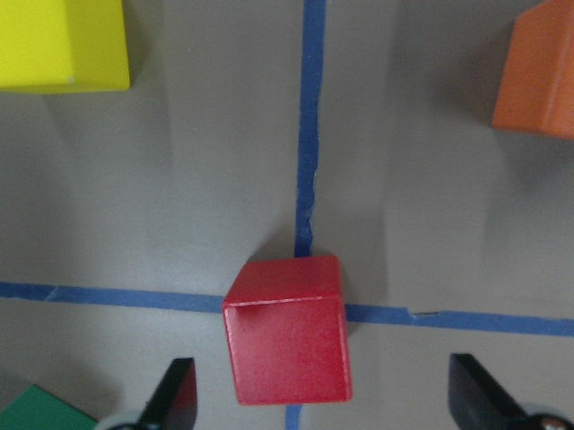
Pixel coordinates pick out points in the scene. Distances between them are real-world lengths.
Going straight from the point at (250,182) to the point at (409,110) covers 8.2 cm.
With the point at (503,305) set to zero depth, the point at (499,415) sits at -9.8 cm.
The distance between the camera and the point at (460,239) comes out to 20.2 cm.
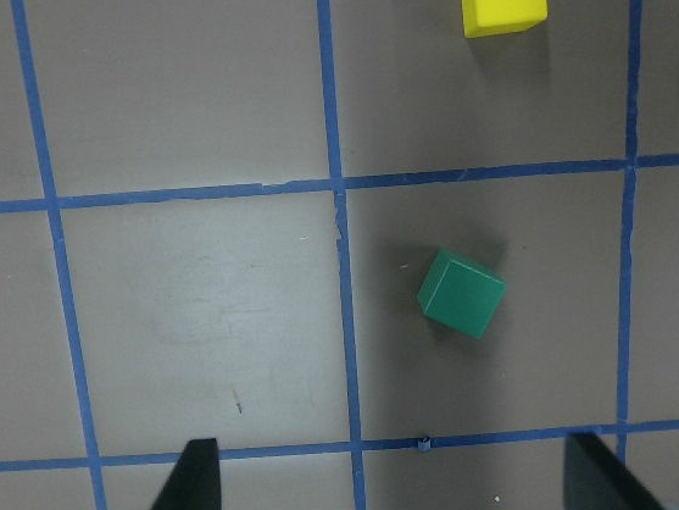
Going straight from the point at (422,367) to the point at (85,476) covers 32.4 cm.
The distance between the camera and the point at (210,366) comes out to 50.1 cm.
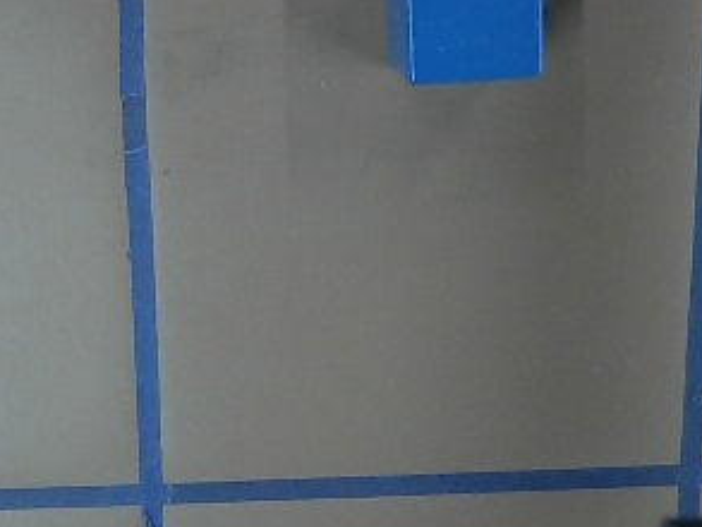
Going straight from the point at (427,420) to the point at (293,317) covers 7.5 cm.
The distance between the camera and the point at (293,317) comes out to 47.9 cm.
